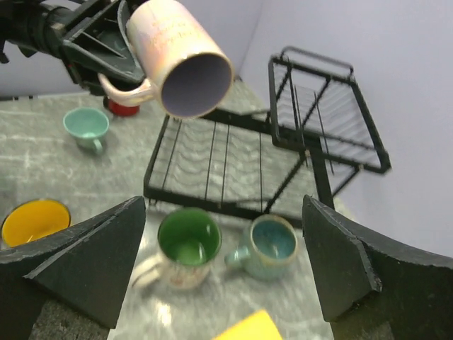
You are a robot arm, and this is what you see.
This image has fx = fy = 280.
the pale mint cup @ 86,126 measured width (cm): 9.4
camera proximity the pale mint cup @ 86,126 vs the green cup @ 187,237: green cup
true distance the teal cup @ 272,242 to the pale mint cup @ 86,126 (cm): 47.4
